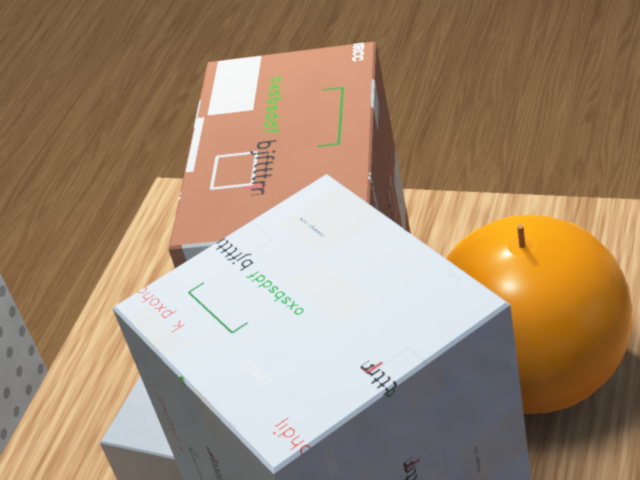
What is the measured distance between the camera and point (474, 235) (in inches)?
19.95

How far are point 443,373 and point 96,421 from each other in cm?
30.3

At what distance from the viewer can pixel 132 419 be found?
1.664 feet

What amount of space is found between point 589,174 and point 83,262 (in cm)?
67.6

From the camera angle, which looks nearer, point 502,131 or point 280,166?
point 280,166

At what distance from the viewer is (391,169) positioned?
462 mm

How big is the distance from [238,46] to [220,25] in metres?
0.079

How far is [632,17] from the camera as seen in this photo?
1877 millimetres

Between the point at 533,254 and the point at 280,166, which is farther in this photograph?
the point at 533,254

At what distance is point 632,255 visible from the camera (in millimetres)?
579

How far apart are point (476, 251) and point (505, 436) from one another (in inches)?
6.99

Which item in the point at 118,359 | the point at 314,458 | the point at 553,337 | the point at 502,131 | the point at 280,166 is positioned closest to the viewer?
the point at 314,458

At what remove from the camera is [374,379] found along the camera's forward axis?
0.287m

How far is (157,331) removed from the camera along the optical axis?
1.023 ft

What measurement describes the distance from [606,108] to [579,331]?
4.286 ft

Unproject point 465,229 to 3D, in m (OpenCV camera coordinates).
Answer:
(0.070, -0.005, 0.613)

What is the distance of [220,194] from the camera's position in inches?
15.87

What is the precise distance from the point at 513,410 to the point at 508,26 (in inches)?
65.24

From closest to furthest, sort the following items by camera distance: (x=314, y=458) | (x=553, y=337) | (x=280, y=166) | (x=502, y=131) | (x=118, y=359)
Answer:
(x=314, y=458) → (x=280, y=166) → (x=553, y=337) → (x=118, y=359) → (x=502, y=131)

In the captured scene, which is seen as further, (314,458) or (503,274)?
(503,274)

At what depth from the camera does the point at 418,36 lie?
1944 millimetres

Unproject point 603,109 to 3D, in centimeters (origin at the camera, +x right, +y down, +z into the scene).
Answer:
(38.7, -17.8, 173.0)

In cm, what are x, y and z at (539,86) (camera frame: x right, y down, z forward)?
(31.1, -21.7, 179.4)
